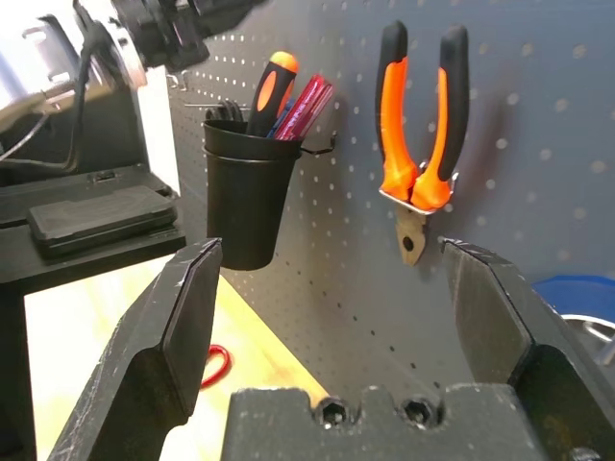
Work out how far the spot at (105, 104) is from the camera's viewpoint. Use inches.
Looks like 58.0 in.
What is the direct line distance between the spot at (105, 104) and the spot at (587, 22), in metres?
Close to 1.630 m.
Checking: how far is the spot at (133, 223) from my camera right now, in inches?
I'd estimate 39.5 in.
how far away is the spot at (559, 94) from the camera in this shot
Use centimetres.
18.9 cm from the camera.
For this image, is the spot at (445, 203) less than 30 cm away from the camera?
yep
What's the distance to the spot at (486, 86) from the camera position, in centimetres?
Close to 21.9 cm.
